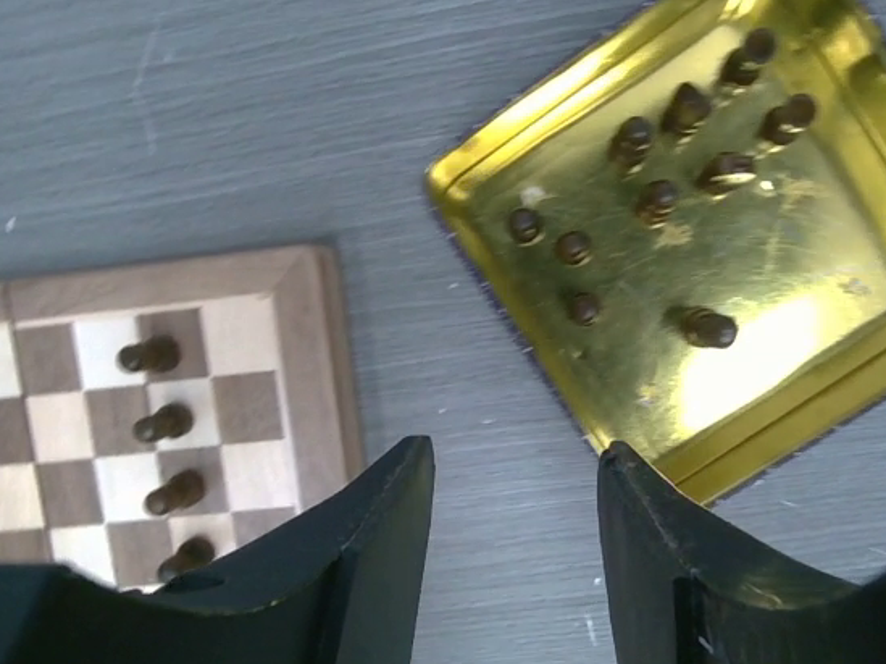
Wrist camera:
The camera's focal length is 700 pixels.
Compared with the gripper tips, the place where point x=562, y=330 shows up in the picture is higher.
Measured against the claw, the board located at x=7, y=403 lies left.
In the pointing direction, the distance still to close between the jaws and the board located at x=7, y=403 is 108 millimetres.
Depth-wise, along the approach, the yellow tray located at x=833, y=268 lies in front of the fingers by 146 millimetres.
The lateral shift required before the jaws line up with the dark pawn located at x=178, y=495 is 143 millimetres to the left.
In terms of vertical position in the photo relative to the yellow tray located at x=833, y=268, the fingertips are further down.
